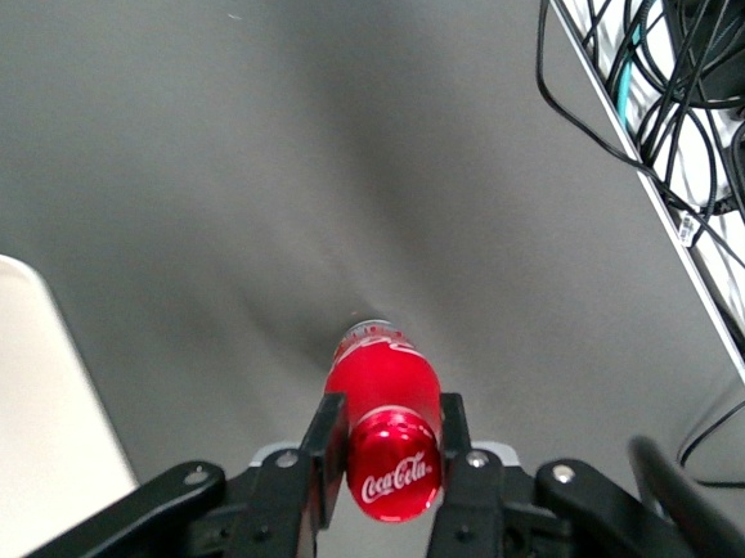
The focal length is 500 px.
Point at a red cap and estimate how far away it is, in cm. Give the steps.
Position in the image: (393, 473)
Edges: (394, 408), (394, 521)
Apparent span = 521 - 408 = 113 px
Real span: about 2.9 cm
Distance from the camera = focal length * real span / apparent span = 500 * 2.9 / 113 = 12.8 cm
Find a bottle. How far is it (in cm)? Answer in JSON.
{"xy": [390, 385], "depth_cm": 16.4}
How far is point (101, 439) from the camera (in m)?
0.293
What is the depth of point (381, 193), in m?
0.337
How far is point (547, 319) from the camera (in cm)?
35.6
